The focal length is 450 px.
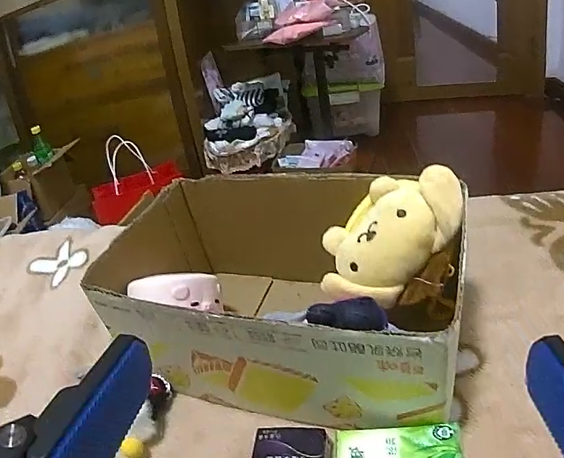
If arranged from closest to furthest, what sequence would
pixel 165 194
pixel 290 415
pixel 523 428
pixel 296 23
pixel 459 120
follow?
pixel 523 428, pixel 290 415, pixel 165 194, pixel 296 23, pixel 459 120

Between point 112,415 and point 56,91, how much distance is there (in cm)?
168.3

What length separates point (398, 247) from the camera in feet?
0.909

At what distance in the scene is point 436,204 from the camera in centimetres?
27.2

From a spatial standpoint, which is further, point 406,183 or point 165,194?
point 165,194

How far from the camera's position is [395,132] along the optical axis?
1702 mm

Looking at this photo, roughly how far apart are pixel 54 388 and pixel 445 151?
148.7cm

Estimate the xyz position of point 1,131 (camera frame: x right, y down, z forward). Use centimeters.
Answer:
(-121.1, -39.5, 160.9)

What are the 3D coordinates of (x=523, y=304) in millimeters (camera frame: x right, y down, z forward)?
(192, 63, 319)

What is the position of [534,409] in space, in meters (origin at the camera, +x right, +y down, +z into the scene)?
(0.162, 0.122, 0.243)

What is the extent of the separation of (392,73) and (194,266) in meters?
1.722

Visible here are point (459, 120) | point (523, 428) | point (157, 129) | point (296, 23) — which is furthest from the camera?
point (459, 120)

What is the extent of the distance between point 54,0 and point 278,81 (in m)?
0.854

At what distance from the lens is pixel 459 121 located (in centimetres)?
172.8

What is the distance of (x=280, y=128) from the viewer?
4.576 feet

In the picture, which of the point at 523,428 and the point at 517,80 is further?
the point at 517,80

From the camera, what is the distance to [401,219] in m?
0.278

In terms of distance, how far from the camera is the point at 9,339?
0.412 metres

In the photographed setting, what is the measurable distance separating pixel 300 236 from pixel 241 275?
0.284 feet

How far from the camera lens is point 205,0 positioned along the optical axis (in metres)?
1.370

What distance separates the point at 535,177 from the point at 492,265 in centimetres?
116.9

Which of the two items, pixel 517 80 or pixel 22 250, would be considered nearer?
pixel 22 250

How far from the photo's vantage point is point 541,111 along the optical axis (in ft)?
5.686
